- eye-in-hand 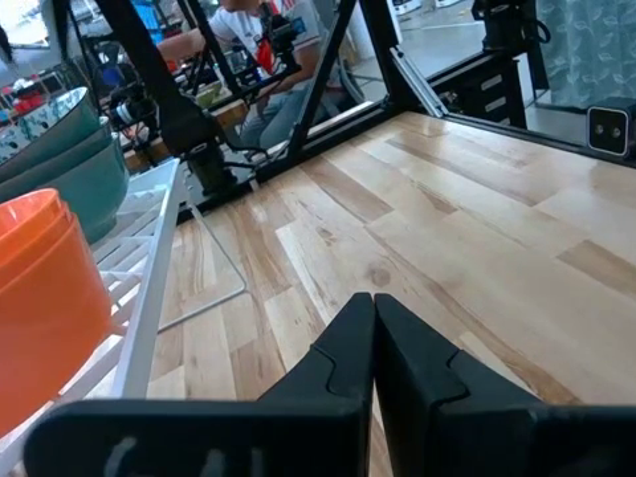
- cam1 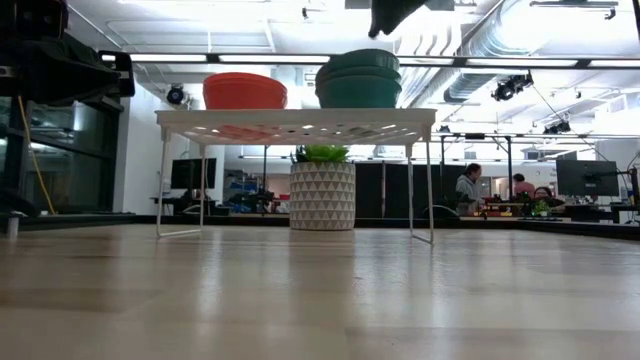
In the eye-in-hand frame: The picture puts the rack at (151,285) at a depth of 22 cm.
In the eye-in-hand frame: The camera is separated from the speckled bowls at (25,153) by 26 cm.
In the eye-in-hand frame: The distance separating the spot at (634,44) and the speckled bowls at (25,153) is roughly 308 cm.
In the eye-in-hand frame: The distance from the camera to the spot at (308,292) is 43 cm.
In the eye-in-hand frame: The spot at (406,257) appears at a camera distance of 41 cm.
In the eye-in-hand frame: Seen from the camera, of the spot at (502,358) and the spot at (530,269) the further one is the spot at (530,269).
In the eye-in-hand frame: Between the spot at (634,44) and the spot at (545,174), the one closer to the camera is the spot at (545,174).
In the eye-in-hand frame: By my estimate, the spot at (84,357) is 17 cm from the camera.
